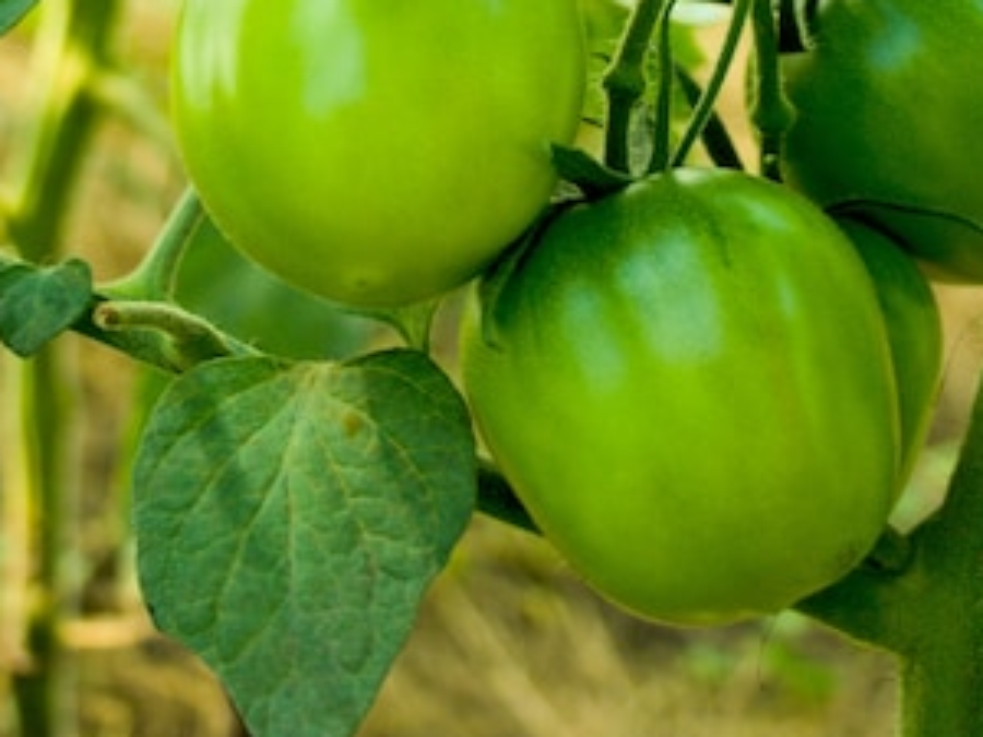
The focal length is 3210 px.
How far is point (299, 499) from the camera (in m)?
0.415
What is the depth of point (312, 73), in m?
0.418
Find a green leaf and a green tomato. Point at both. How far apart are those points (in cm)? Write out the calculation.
Green leaf: at (299, 532), depth ≈ 41.3 cm
Green tomato: at (689, 394), depth ≈ 42.2 cm
Offset across the image ≈ 5.3 cm
Depth offset = 42.2 - 41.3 = 0.9 cm
Total distance = √(offset across the image² + depth offset²) = √(5.3² + 0.9²) = 5.4 cm
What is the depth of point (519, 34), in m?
0.424
